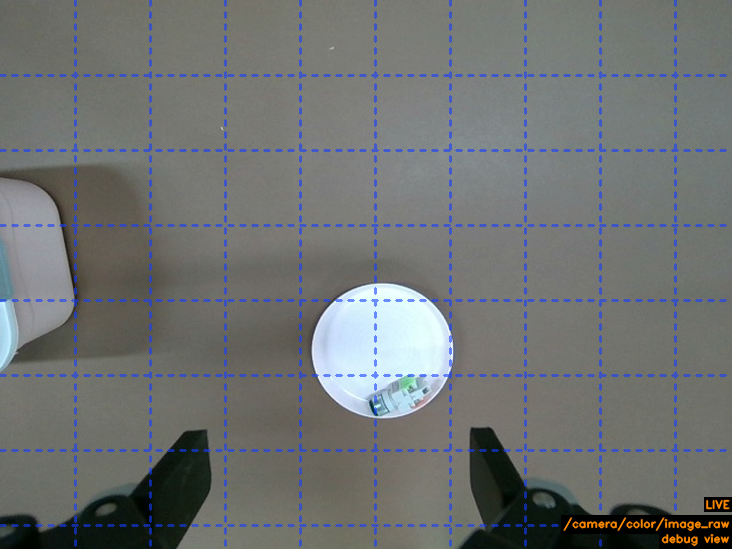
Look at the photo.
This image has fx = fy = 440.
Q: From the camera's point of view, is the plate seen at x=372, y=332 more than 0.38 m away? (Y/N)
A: Y
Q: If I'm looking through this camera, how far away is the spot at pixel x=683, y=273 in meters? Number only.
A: 0.565
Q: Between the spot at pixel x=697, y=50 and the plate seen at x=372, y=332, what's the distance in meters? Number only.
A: 0.518
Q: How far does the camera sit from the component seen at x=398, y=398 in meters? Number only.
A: 0.570
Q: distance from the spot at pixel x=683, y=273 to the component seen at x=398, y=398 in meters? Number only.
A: 0.401
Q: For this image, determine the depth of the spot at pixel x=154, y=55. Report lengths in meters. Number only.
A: 0.541
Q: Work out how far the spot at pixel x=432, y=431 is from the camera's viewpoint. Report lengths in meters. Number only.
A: 0.614
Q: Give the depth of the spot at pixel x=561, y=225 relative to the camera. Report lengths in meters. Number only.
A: 0.560
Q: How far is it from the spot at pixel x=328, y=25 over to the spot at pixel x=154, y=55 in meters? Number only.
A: 0.218
